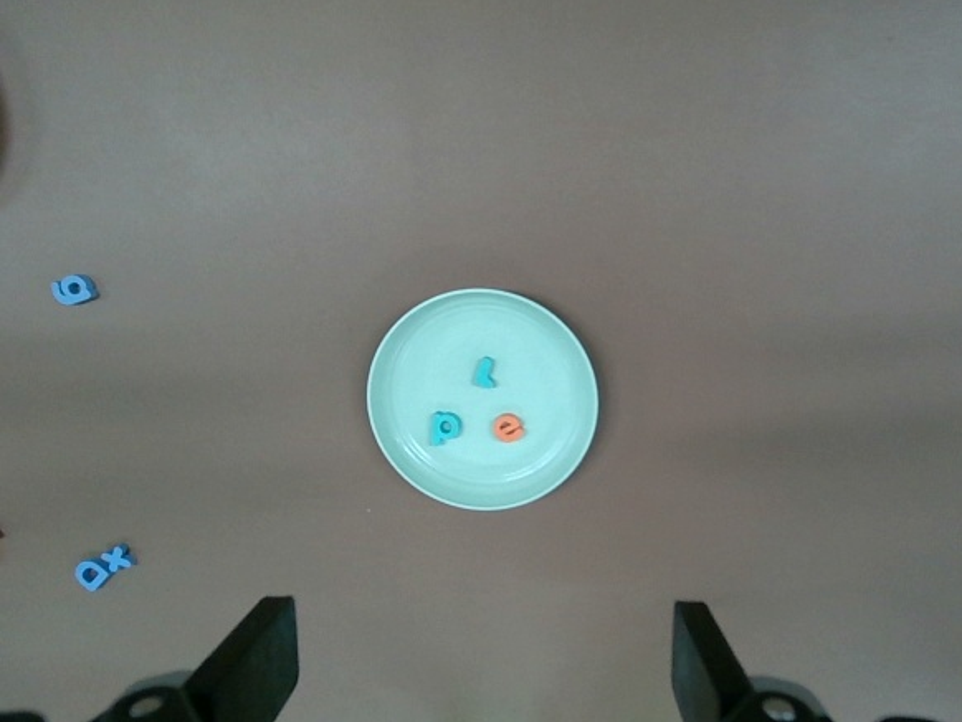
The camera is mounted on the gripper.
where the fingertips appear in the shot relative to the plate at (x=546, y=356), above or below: below
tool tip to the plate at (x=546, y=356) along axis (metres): 0.397
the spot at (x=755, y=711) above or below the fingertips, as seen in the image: below
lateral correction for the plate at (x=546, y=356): right
